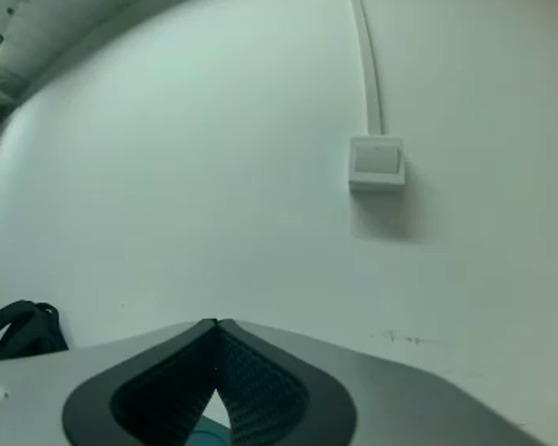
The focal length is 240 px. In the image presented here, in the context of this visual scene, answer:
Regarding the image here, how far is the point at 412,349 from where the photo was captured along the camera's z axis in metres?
0.339

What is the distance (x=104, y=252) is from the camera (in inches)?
21.70

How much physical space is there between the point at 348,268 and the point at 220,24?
789 millimetres

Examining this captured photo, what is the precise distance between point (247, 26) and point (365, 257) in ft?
2.249

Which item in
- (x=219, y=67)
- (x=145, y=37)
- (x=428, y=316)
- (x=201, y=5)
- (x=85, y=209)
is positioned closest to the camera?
(x=428, y=316)

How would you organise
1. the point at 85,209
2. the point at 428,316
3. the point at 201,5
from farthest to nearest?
the point at 201,5 > the point at 85,209 > the point at 428,316

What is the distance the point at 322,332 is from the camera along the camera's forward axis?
380 mm

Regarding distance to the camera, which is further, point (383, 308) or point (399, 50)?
point (399, 50)

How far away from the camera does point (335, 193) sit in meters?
0.420

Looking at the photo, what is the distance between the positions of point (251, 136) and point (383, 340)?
44.5 centimetres

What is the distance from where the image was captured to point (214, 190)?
489mm

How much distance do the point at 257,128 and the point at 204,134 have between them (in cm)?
13.6

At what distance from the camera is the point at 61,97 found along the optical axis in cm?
94.3

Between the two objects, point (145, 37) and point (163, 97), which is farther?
point (145, 37)

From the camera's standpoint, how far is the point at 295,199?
0.437 m

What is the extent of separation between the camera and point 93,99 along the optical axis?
0.775 meters

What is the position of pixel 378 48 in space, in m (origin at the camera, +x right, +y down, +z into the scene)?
(0.232, -0.366, 0.446)

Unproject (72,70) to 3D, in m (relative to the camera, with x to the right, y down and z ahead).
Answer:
(-1.269, -0.979, 0.995)

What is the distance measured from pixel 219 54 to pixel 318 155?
1.460ft

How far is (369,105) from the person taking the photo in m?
0.424

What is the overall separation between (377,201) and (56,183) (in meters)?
1.125

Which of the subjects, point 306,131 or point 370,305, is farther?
point 306,131

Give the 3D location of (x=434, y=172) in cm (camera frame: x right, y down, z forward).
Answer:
(26.1, -7.8, 37.9)
